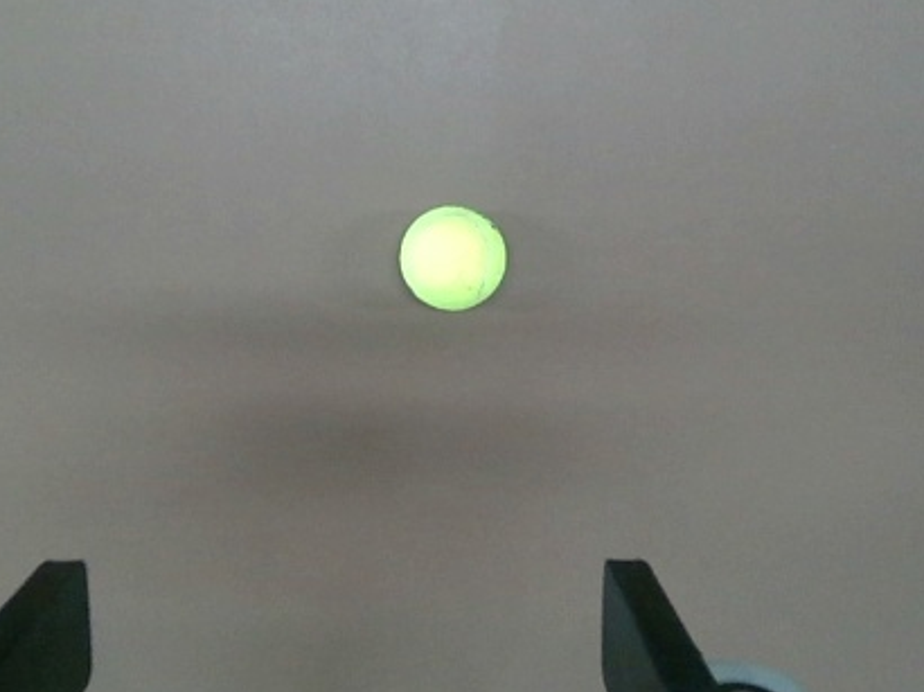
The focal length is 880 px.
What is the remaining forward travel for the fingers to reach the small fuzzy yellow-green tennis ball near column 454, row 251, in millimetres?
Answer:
Moving straight along its axis, the tool tip reaches the level of the small fuzzy yellow-green tennis ball near column 454, row 251 after 370 millimetres.
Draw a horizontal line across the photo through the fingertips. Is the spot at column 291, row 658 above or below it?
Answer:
In the photo, the spot at column 291, row 658 is below the fingertips.
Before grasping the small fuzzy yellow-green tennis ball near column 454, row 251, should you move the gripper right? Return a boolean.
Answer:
True
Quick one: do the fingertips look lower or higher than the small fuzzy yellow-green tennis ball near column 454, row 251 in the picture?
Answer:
In the picture, the fingertips appear lower than the small fuzzy yellow-green tennis ball near column 454, row 251.
